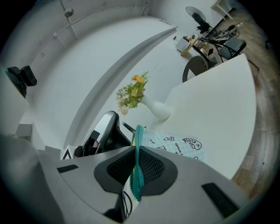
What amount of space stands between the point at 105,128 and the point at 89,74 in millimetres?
834

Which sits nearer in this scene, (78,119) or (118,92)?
(118,92)

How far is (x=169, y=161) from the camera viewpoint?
58 millimetres

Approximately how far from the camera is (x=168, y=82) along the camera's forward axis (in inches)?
35.08

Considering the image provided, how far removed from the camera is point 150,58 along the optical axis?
906mm

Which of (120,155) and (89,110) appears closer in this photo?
(120,155)

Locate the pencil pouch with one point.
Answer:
(175,142)

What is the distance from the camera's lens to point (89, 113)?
26.93 inches

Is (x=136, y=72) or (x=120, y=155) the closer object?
(x=120, y=155)

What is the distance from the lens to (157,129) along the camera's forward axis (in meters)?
0.445

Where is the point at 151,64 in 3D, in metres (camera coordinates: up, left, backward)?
(0.763, -0.210, -0.888)

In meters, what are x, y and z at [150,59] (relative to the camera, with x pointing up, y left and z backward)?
(0.898, -0.192, -0.902)

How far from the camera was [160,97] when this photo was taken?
83.8 centimetres

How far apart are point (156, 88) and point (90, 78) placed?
0.819 m

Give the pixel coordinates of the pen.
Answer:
[128,128]

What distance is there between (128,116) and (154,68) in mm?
821

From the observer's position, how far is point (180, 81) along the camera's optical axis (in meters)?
0.937

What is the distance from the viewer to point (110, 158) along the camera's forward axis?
64mm

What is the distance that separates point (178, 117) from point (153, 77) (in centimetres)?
78.1
